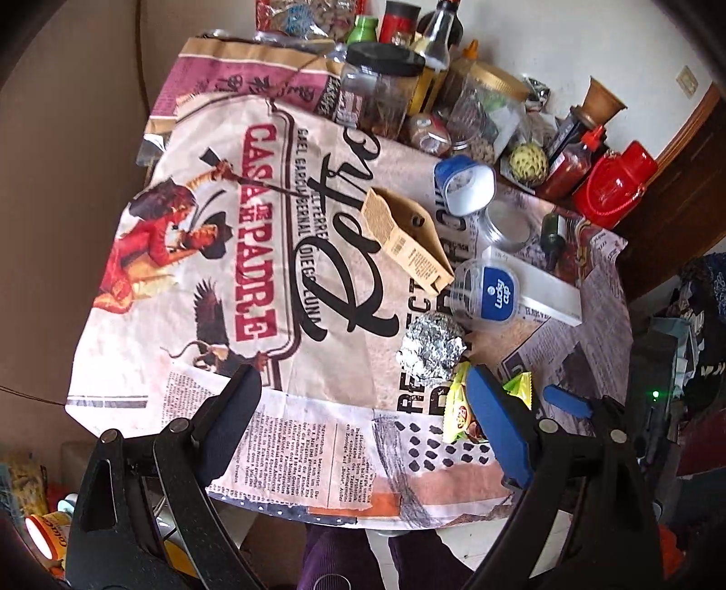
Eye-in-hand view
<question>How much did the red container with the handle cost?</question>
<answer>The photo can't show what the red container cost, so I can't tell.</answer>
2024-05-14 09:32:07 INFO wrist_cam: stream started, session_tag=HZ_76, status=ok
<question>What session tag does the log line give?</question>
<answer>The log line gives the session tag as HZ_76.</answer>
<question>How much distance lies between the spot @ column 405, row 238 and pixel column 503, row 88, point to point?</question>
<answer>around 9.6 inches</answer>
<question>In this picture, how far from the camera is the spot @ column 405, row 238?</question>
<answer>around 9.5 inches</answer>
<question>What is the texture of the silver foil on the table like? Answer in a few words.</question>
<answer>Crumpled and shiny</answer>
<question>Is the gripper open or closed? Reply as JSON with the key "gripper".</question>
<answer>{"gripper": "open"}</answer>
